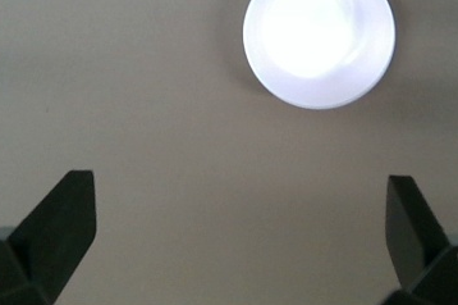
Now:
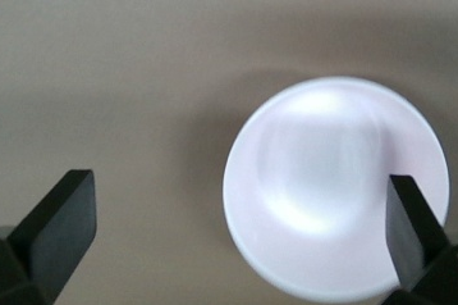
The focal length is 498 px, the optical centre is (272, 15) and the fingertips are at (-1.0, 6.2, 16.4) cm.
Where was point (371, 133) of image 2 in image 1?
[345, 3]
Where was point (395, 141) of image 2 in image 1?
[362, 7]
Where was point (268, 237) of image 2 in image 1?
[276, 75]
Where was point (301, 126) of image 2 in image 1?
out of view
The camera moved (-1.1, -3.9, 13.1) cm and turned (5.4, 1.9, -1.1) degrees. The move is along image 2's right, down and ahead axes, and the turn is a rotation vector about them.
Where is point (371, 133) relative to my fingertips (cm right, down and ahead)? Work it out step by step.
Same point in image 1: (345, 3)
Lens distortion: small
Corrected for the turn = (345, 3) rotated by (-5.4, -1.9, 1.1) degrees = (328, 51)
Shift in y = 51 − 133 = -82 px
Pixels from centre = 51 − 15 = 36 px
Depth = (focal length × move down − pixels from centre × move ahead) ÷ shift = (498 × (-3.9) − 36 × 13.1) ÷ (-82) = (-1942.2 − 471.6) ÷ (-82) = -2413.8 ÷ (-82) = 29.4 cm
Right of the camera = (x − centre x) × depth ÷ focal length = (371 − 272) × 29.4 ÷ 498 = 5.8 cm
Down from the camera = (y − centre y) × depth ÷ focal length = (133 − 15) × 29.4 ÷ 498 = 7.0 cm
From the fingertips = (right, down, depth) − fingertips = (5.8, 7.0, 29.4) − (-1.0, 6.2, 16.4) = (6.8, 0.8, 13.0) cm
Is that point where the fingertips would close? no
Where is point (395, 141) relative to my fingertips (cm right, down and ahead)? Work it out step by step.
Same point in image 1: (362, 7)
Lens distortion: small
Corrected for the turn = (362, 7) rotated by (-5.4, -1.9, 1.1) degrees = (345, 56)
Shift in y = 56 − 141 = -85 px
Pixels from centre = 56 − 15 = 41 px
Depth = (focal length × move down − pixels from centre × move ahead) ÷ shift = (498 × (-3.9) − 41 × 13.1) ÷ (-85) = (-1942.2 − 537.1) ÷ (-85) = -2479.3 ÷ (-85) = 29.2 cm
Right of the camera = (x − centre x) × depth ÷ focal length = (395 − 272) × 29.2 ÷ 498 = 7.2 cm
Down from the camera = (y − centre y) × depth ÷ focal length = (141 − 15) × 29.2 ÷ 498 = 7.4 cm
From the fingertips = (right, down, depth) − fingertips = (7.2, 7.4, 29.2) − (-1.0, 6.2, 16.4) = (8.2, 1.2, 12.8) cm
Is that point where the fingertips would close? no
